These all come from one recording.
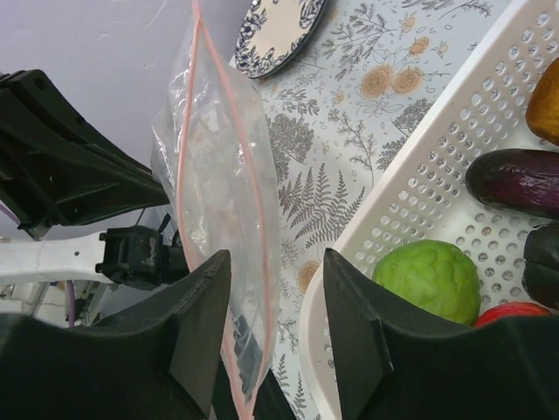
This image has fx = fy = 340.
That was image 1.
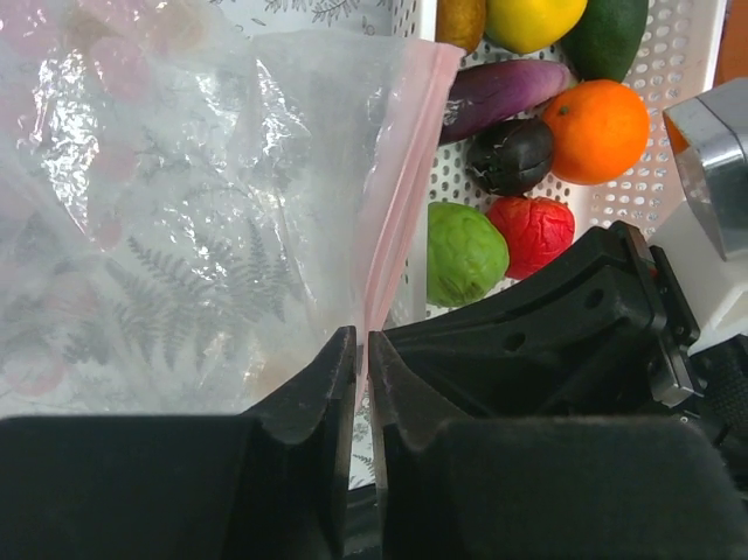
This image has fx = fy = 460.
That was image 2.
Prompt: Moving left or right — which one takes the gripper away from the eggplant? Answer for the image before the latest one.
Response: left

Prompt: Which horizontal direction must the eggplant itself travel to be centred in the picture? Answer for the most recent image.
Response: left

